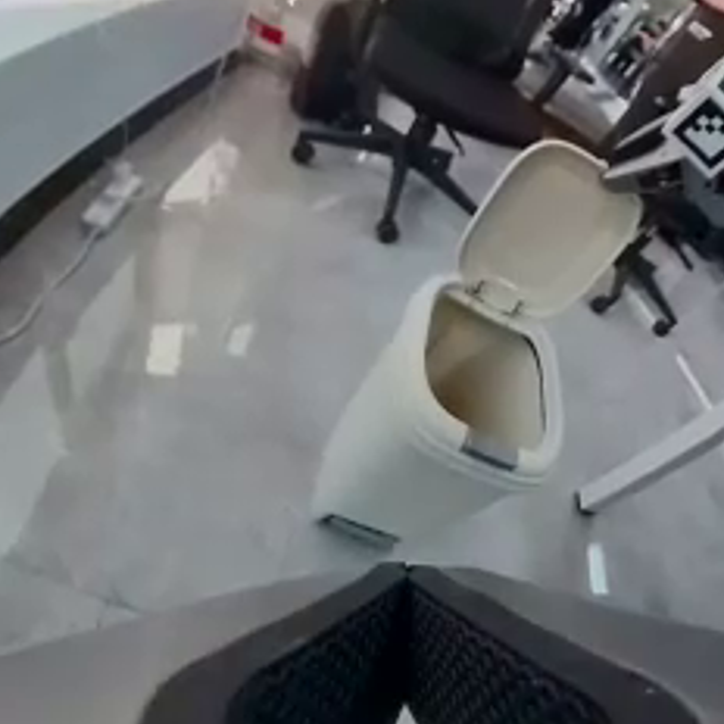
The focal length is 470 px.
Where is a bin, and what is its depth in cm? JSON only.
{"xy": [450, 422], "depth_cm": 47.1}
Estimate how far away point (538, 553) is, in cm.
87.8
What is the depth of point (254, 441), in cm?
77.2
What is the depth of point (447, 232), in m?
1.472
